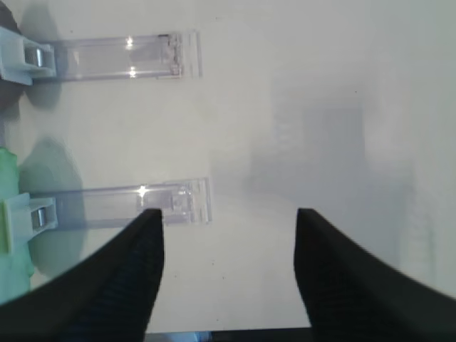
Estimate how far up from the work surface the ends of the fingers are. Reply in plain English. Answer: The tool tip's height over the work surface is 6.8 inches.
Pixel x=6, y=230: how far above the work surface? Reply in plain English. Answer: Pixel x=6, y=230 is 2.1 inches above the work surface.
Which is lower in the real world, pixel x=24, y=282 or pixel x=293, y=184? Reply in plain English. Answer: Of pixel x=24, y=282 and pixel x=293, y=184, pixel x=293, y=184 is lower.
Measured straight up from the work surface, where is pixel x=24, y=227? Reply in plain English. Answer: Pixel x=24, y=227 is 1.8 inches above the work surface.
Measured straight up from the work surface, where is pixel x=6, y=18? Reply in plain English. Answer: Pixel x=6, y=18 is 1.4 inches above the work surface.
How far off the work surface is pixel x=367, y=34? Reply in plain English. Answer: Relative to the work surface, the height of pixel x=367, y=34 is 0.0 inches.
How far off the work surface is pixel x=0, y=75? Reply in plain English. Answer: Pixel x=0, y=75 is 1.8 inches above the work surface.
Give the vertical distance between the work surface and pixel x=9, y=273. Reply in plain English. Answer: Measured up from the work surface, pixel x=9, y=273 is at 2.0 inches.
